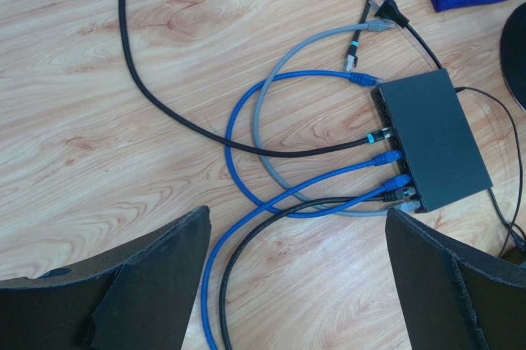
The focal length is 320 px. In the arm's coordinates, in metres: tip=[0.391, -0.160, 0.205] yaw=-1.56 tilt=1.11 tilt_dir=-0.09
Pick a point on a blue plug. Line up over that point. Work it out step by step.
Blue plug: at (387, 157)
Where the gripper would land: (261, 235)
Offset right in the picture ≈ 0.138 m
Offset up in the picture ≈ 0.091 m
Picture right, in the arm's axes = (cos(yaw), sin(yaw)) = (cos(-1.56), sin(-1.56)) = (0.011, -1.000)
Picture up, in the arm's axes = (-sin(yaw), cos(yaw)) = (1.000, 0.011)
Move = offset right * picture right + offset up * picture up = 0.138 * (0.011, -1.000) + 0.091 * (1.000, 0.011) = (0.093, -0.137) m
Goal = tip + move = (0.391, -0.160) + (0.093, -0.137) = (0.484, -0.297) m
Distance to move = sqrt(0.093^2 + (-0.137)^2) = 0.166 m
Lined up before moving (within 0.02 m)? 0.166 >= 0.02, so no
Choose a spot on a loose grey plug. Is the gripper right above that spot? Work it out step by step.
Loose grey plug: at (378, 25)
Where the gripper would land: (261, 235)
Offset right in the picture ≈ 0.136 m
Offset up in the picture ≈ 0.263 m
Picture right, in the arm's axes = (cos(yaw), sin(yaw)) = (cos(-1.56), sin(-1.56)) = (0.011, -1.000)
Picture up, in the arm's axes = (-sin(yaw), cos(yaw)) = (1.000, 0.011)
Move = offset right * picture right + offset up * picture up = 0.136 * (0.011, -1.000) + 0.263 * (1.000, 0.011) = (0.264, -0.133) m
Goal = tip + move = (0.391, -0.160) + (0.264, -0.133) = (0.655, -0.293) m
Distance to move = sqrt(0.264^2 + (-0.133)^2) = 0.296 m
Lined up (within 0.02 m)? 0.296 >= 0.02, so no
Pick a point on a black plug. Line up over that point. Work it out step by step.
Black plug: at (378, 136)
Where the gripper would land: (261, 235)
Offset right in the picture ≈ 0.130 m
Offset up in the picture ≈ 0.116 m
Picture right, in the arm's axes = (cos(yaw), sin(yaw)) = (cos(-1.56), sin(-1.56)) = (0.011, -1.000)
Picture up, in the arm's axes = (-sin(yaw), cos(yaw)) = (1.000, 0.011)
Move = offset right * picture right + offset up * picture up = 0.130 * (0.011, -1.000) + 0.116 * (1.000, 0.011) = (0.117, -0.129) m
Goal = tip + move = (0.391, -0.160) + (0.117, -0.129) = (0.508, -0.289) m
Distance to move = sqrt(0.117^2 + (-0.129)^2) = 0.174 m
Lined up before moving (within 0.02 m)? 0.174 >= 0.02, so no
